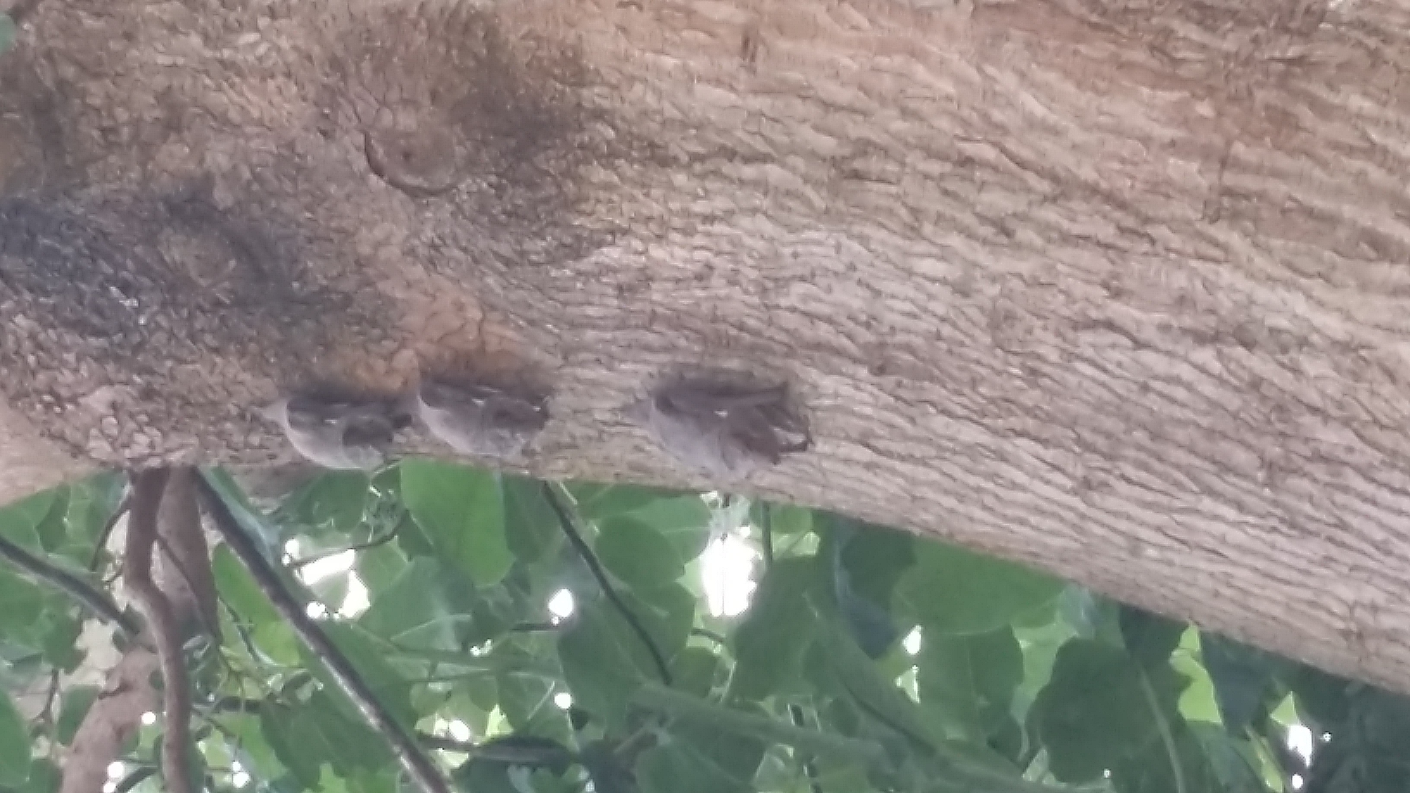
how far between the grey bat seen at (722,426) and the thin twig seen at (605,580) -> ~28.6 centimeters
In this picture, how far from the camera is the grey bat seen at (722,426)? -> 67.7 centimeters, roughly.
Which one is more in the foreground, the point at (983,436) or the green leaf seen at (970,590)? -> The point at (983,436) is in front.
